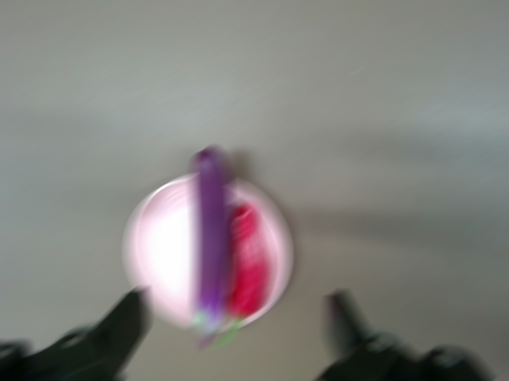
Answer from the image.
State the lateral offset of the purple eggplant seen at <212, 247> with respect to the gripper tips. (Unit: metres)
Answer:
Left 0.038 m
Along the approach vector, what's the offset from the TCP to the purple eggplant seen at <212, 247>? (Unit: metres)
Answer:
0.170 m
